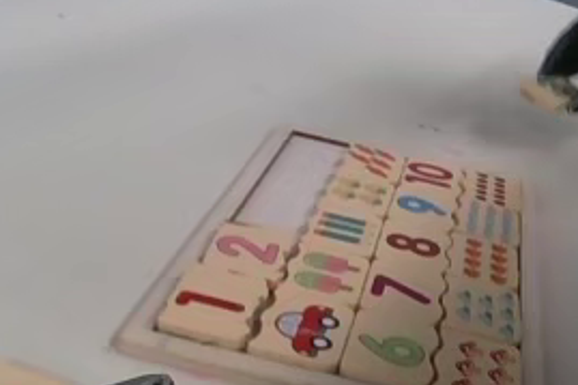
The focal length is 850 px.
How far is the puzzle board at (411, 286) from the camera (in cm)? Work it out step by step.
Actual size ≈ 12.6 cm
Edge pixels: (193, 232), (540, 318)
Size in pixels = √((540 − 193)² + (318 − 232)²) = 357 px
Distance from the camera = focal length × actual size / size in pixels = 850 × 12.6 / 357 = 30.0 cm
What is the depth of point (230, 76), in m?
0.45
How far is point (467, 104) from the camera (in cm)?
49.9
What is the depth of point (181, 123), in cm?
38.4
